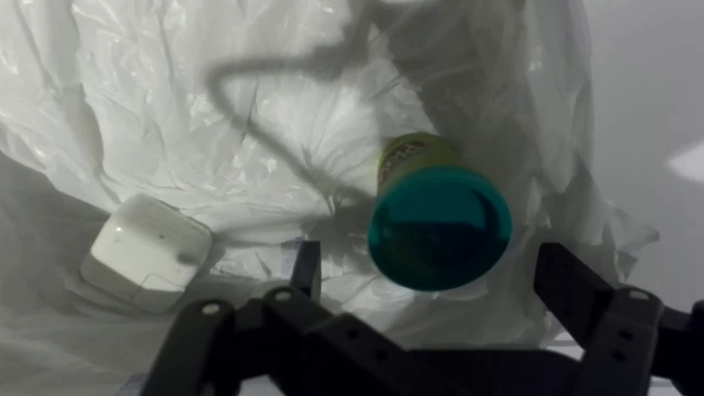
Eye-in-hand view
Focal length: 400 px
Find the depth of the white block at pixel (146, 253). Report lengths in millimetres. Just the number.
185
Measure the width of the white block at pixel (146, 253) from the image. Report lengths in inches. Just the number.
1.8
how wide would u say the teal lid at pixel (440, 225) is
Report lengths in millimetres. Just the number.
50
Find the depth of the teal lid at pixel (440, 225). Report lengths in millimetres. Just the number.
148
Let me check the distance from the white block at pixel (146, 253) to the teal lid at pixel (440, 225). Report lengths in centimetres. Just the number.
13.3
